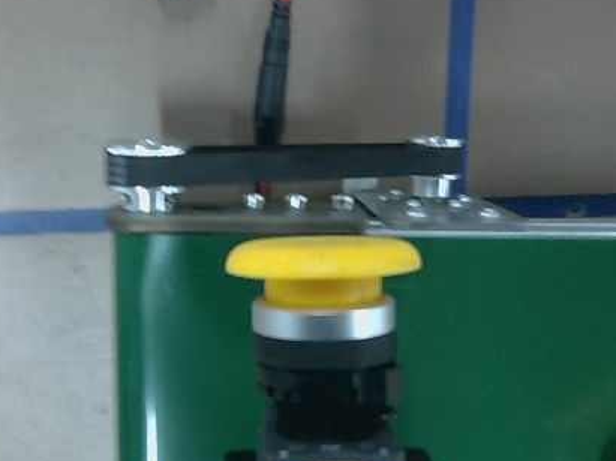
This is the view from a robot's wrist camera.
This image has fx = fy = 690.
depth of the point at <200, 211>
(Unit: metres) 0.218 metres
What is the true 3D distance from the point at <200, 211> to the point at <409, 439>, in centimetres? 10.6 centimetres
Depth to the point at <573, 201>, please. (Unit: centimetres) 30.5 centimetres
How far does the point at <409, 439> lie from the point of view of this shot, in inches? 9.4 inches
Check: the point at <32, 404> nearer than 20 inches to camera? Yep
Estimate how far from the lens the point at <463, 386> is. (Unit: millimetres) 237 millimetres
